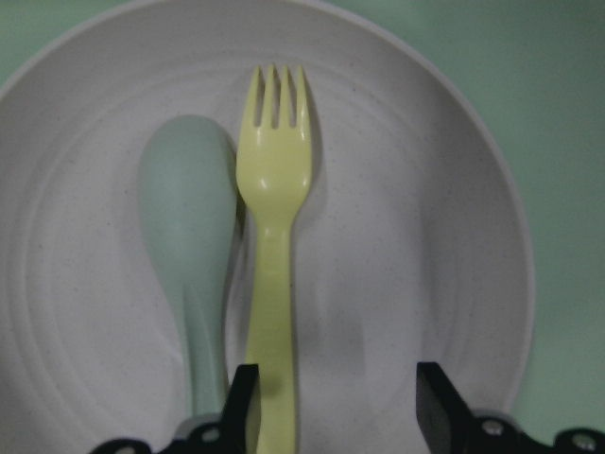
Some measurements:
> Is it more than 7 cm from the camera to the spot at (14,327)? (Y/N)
Y
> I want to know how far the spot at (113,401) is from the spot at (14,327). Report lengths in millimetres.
45 mm
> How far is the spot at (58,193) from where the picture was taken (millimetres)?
154 mm
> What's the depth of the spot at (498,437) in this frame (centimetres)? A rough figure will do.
11 cm
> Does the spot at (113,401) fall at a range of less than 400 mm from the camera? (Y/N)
Y
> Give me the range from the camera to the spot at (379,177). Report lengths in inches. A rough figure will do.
6 in
